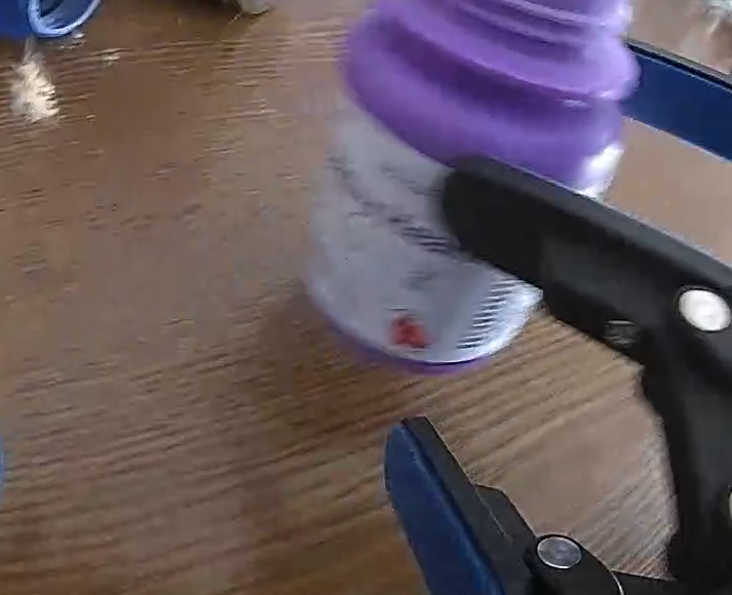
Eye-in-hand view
Between the point at x=245, y=121 and the point at x=461, y=320, the more distant from the lens is the point at x=245, y=121.
Measured from the camera, the farther of the point at x=430, y=78 and the point at x=556, y=488 is the point at x=556, y=488.
As far as I can tell, the point at x=574, y=350 is 227 millimeters from the camera.
The image puts the point at x=633, y=60 at a depth of 139 millimeters.
As far as I can tell, the point at x=374, y=135 is 125 millimeters from the camera.
Measured point to point, the point at x=633, y=60 and the point at x=430, y=78 are 62 millimeters apart.
